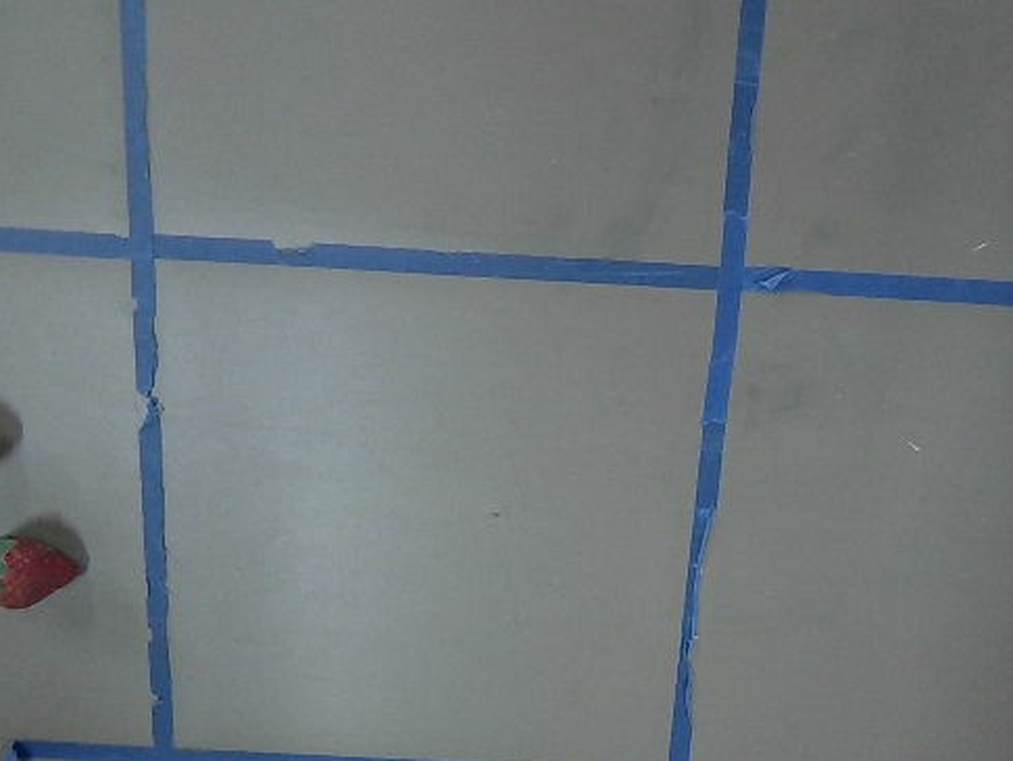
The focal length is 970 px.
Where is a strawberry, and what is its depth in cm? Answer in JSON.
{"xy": [15, 570], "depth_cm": 40.2}
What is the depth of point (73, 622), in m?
0.438
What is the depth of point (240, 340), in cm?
40.6
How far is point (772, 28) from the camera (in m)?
0.376
